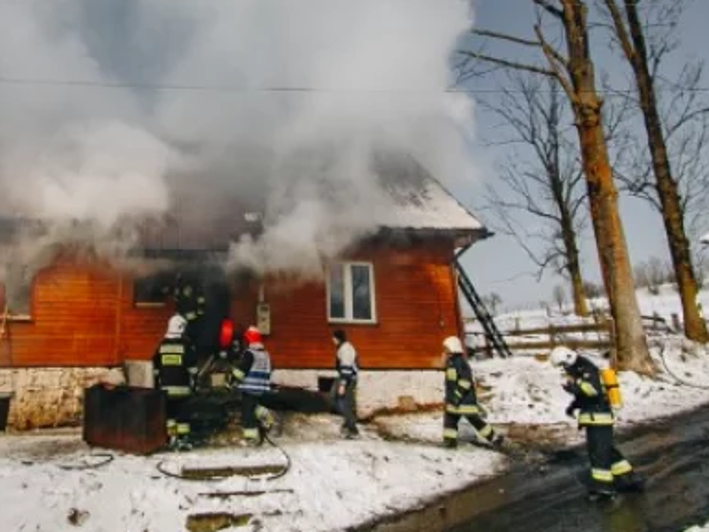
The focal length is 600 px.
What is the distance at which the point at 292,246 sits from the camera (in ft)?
40.4

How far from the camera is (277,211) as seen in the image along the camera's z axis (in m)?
12.6

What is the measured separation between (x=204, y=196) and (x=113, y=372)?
165 inches

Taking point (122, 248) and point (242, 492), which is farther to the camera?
point (122, 248)

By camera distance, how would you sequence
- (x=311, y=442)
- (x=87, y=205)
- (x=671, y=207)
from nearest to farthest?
(x=311, y=442) → (x=87, y=205) → (x=671, y=207)

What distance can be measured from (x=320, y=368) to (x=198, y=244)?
3773 millimetres

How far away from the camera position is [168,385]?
350 inches

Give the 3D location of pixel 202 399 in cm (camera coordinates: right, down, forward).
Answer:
(-263, 213, 980)

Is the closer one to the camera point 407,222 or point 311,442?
point 311,442

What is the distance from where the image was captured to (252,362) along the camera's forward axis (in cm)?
915

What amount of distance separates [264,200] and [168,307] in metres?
3.11

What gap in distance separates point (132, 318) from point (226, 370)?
2794mm

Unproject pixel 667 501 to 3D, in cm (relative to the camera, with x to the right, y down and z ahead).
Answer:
(291, 224, 708)

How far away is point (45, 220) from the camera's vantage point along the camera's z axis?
11.0m

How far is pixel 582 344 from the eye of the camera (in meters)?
19.9

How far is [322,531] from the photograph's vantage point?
6573 millimetres

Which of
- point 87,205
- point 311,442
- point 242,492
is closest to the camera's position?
point 242,492

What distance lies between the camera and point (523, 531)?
21.1ft

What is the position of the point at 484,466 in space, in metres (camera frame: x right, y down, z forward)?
(1.49, 2.52, 8.74)

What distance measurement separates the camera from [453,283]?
14404 mm

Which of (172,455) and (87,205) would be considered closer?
(172,455)

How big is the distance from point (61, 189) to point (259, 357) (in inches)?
223

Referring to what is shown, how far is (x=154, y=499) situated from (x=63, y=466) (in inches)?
55.7
